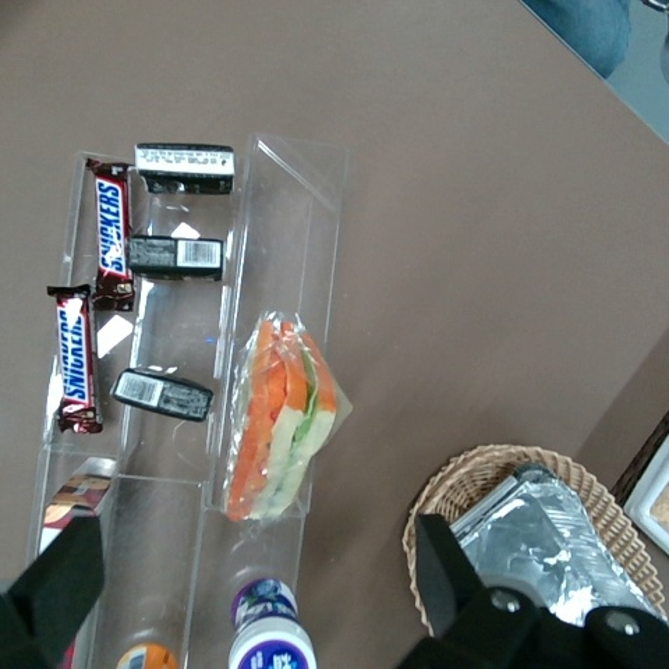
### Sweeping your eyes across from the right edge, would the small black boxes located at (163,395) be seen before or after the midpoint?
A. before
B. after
B.

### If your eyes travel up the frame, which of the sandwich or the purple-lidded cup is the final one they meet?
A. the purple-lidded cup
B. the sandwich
B.

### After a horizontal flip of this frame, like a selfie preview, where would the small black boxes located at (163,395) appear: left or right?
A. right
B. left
A.

